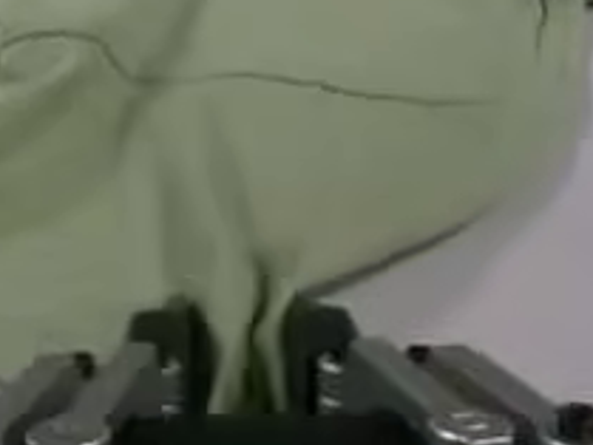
Prompt: distance camera pixel (591,154)
[1] 2.07 m
[2] 0.35 m
[3] 0.63 m
[4] 1.15 m
Response: [2] 0.35 m

Prompt: Between pixel (574,358) and pixel (540,307), how far is it?
[1] 0.05 m
[2] 0.03 m
[3] 0.02 m
[4] 0.09 m
Response: [3] 0.02 m

Prompt: What distance is pixel (577,287) from the camera at?
[1] 0.31 m
[2] 1.15 m
[3] 0.59 m
Response: [1] 0.31 m

Prompt: 0.5 m — is pixel (540,307) closer than that to the camera?
[1] Yes
[2] No
Response: [1] Yes

Prompt: Looking at this photo, what's the depth of pixel (574,358)?
[1] 0.29 m
[2] 0.21 m
Response: [1] 0.29 m

Prompt: distance from camera to pixel (514,222)?
[1] 0.18 m
[2] 0.33 m
[3] 0.59 m
Response: [2] 0.33 m

Prompt: Can you tell how far pixel (583,324) is from the camera?
[1] 0.48 m
[2] 0.30 m
Response: [2] 0.30 m

